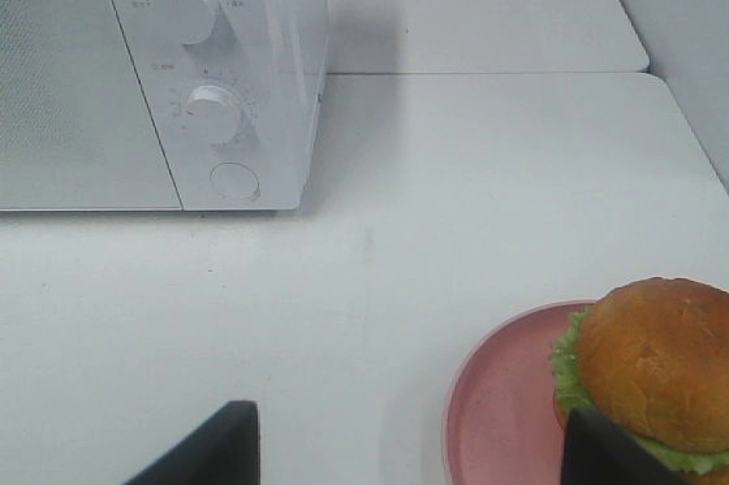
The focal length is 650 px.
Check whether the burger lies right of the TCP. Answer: Yes
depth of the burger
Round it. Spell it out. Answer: Twelve inches
